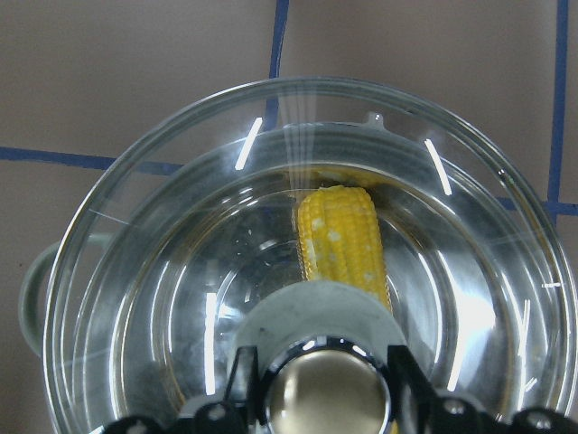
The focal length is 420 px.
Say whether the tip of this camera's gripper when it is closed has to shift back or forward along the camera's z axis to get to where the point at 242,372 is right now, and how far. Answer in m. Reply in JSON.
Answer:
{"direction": "back", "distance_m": 0.025}

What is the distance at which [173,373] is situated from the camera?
0.819ft

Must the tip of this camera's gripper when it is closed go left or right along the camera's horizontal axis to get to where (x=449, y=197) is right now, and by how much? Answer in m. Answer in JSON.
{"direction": "right", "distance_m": 0.071}

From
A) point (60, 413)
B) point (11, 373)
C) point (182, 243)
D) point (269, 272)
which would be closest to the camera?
point (60, 413)

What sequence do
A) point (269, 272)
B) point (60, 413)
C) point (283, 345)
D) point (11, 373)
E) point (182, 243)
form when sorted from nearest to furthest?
point (283, 345) < point (60, 413) < point (182, 243) < point (269, 272) < point (11, 373)

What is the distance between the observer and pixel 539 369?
20.7 centimetres

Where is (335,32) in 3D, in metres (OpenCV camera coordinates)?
(0.034, -0.150, 0.344)

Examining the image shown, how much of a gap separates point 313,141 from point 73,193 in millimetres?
217

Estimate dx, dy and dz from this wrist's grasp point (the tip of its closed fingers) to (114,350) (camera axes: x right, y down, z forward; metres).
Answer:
(-0.102, 0.009, 0.050)

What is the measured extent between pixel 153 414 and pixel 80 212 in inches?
4.62

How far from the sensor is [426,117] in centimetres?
20.6

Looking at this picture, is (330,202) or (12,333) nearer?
(330,202)

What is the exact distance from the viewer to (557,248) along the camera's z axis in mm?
197

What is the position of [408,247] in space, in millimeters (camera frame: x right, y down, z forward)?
(76, 22, 277)

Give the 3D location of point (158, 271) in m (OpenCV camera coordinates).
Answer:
(-0.075, 0.032, 0.229)

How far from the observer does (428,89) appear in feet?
1.136

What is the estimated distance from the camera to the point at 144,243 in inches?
8.54

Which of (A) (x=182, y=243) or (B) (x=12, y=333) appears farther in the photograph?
(B) (x=12, y=333)

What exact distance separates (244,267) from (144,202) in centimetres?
9.7

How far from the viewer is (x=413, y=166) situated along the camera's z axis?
0.718 ft

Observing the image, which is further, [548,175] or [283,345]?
[548,175]

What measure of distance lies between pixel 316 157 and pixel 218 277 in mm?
110

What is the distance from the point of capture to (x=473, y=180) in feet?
0.699

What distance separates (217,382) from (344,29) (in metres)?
0.287

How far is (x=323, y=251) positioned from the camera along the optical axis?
0.244 m

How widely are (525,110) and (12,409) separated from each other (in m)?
0.479

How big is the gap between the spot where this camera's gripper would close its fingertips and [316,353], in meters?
0.031
